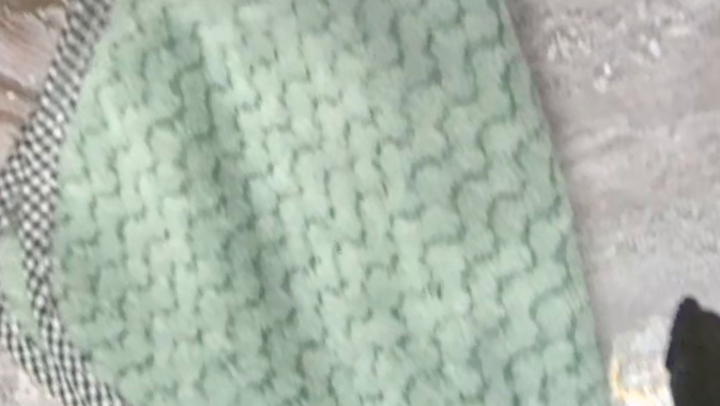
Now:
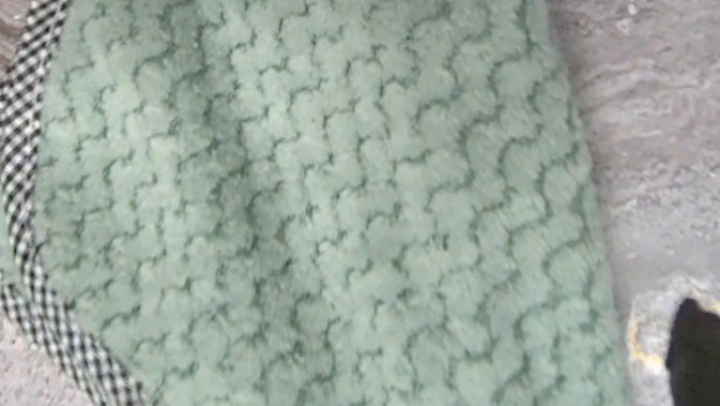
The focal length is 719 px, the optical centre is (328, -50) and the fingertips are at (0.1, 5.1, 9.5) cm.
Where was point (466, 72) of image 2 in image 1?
[456, 132]
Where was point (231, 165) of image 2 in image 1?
[239, 220]
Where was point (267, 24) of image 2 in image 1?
[272, 87]
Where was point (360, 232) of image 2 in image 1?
[360, 283]
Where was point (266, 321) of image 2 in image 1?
[273, 369]
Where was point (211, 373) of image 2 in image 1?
out of view
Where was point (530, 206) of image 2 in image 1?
[517, 255]
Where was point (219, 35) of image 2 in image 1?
[226, 98]
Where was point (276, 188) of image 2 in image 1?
[281, 242]
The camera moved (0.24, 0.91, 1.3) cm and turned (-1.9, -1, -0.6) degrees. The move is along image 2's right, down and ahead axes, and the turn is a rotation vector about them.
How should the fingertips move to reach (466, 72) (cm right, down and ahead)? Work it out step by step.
Match in image 1: (456, 132)
Lens distortion: small, but non-square pixels can throw off triangulation
Depth ≈ 14.6 cm
Right of the camera ≈ 2.8 cm
Down from the camera ≈ 2.3 cm
From the fingertips = (right, down, depth) − fingertips = (2.8, 2.3, 14.6) − (0.1, 5.1, 9.5) = (2.7, -2.8, 5.1) cm
Would the fingertips close on that exact spot? no
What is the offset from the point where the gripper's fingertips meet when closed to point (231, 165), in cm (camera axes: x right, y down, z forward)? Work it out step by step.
Match in image 1: (239, 220)
Lens distortion: small, but non-square pixels can throw off triangulation
Depth ≈ 16.0 cm
Right of the camera ≈ -2.2 cm
Down from the camera ≈ 4.5 cm
From the fingertips = (right, down, depth) − fingertips = (-2.2, 4.5, 16.0) − (0.1, 5.1, 9.5) = (-2.3, -0.6, 6.5) cm
Would the fingertips close on that exact spot? no
